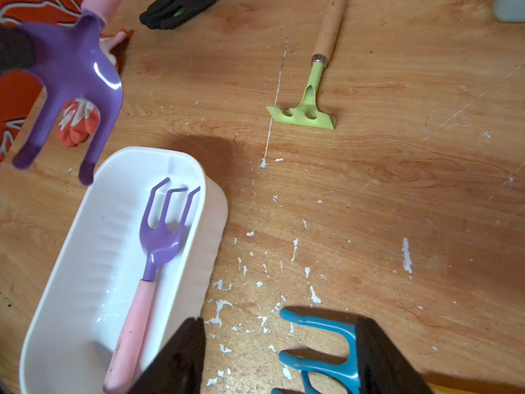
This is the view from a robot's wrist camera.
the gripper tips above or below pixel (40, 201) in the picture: Below
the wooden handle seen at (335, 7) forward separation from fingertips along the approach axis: 13 inches
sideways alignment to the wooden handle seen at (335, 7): Right by 2 inches
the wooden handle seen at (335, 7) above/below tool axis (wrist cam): Up by 5 inches
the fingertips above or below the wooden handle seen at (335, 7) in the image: Below
